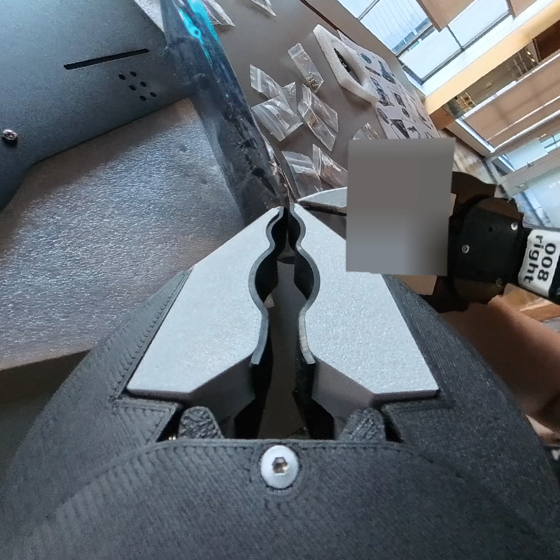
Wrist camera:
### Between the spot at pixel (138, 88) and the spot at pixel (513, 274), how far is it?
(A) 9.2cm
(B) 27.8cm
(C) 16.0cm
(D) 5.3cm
(B)

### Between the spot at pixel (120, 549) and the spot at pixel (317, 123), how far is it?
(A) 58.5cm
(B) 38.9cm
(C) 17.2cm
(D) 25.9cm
(B)

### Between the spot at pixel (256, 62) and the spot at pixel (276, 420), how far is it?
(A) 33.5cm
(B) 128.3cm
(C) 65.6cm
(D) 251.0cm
(A)

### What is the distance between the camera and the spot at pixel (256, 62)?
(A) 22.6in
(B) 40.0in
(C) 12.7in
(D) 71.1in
(C)

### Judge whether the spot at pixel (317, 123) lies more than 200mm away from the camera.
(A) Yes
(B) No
(A)

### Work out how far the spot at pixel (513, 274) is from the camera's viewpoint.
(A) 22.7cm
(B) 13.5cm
(A)

